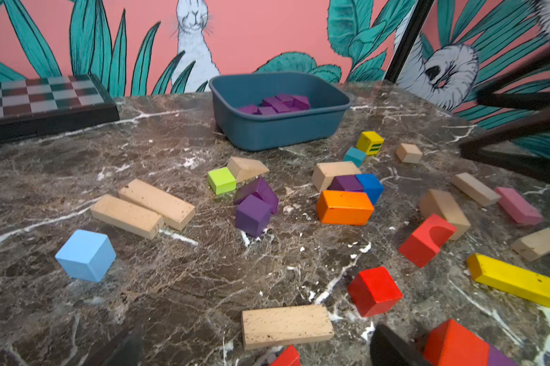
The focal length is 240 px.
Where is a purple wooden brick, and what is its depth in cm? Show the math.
Pixel: (254, 212)
Endpoints: (243, 231), (261, 200)
Span in pixels = sqrt((261 - 243)^2 + (231 - 200)^2) = 36 px
Physical span: about 3.9 cm
Depth = focal length * physical span / span in pixels = 240 * 3.9 / 36 = 26.0 cm
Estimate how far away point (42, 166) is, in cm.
31.0
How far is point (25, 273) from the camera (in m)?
0.21
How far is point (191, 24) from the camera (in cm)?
49.0
